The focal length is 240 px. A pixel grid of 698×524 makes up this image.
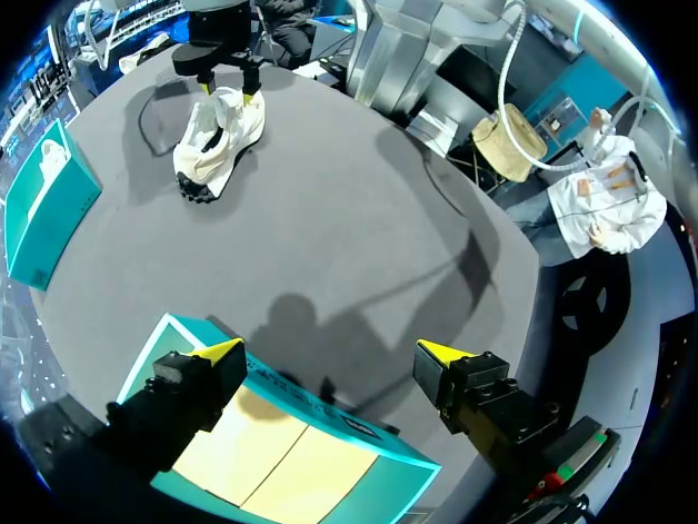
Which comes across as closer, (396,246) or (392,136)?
(396,246)

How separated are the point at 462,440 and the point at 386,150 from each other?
668 millimetres

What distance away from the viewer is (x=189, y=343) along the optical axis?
0.844ft

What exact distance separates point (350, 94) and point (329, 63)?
0.30 m

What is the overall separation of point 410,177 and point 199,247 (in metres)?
0.44

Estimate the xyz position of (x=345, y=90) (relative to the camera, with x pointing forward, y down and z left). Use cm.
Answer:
(85.0, -76.4, 1.1)

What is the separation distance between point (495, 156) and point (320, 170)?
160.1 centimetres

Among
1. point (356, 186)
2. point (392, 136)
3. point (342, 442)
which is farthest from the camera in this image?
point (392, 136)

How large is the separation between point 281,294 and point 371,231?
0.629 feet

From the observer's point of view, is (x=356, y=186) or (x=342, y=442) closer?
(x=342, y=442)

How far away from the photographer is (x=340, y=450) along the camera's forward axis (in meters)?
0.29

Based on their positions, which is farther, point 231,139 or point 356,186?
point 356,186

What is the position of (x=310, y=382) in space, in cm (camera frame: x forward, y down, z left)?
(32.1, 18.2, 5.7)

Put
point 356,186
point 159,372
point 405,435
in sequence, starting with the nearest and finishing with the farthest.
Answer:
point 159,372 → point 405,435 → point 356,186

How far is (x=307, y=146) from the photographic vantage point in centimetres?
44.0

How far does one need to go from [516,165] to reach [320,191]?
171.0 cm

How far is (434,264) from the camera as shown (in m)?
0.44

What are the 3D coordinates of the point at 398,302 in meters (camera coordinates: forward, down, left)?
(0.397, 0.069, -0.086)

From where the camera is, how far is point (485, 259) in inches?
19.16

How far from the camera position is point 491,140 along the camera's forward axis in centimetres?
139.4

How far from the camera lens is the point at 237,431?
0.26 metres

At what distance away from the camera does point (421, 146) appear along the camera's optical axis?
533 mm

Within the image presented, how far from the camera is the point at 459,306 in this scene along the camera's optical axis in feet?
1.42
